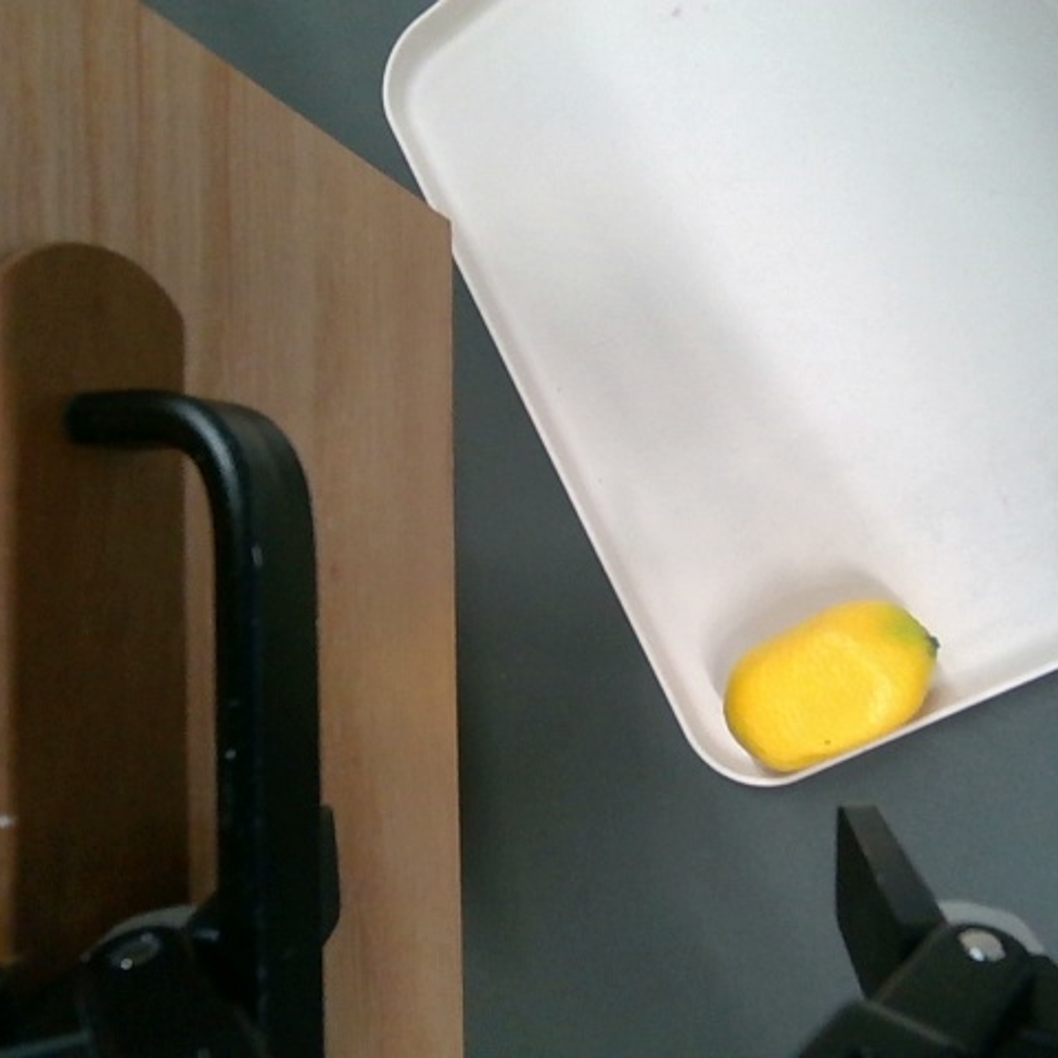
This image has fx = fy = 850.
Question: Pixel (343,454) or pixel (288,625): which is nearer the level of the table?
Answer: pixel (343,454)

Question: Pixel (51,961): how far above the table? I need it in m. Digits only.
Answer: 0.275

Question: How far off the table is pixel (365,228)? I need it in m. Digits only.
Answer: 0.191

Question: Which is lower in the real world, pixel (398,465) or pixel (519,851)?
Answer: pixel (519,851)

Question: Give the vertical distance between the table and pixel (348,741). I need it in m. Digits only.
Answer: 0.211

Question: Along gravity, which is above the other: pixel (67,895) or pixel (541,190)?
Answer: pixel (67,895)

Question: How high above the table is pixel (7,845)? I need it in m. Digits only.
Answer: 0.279

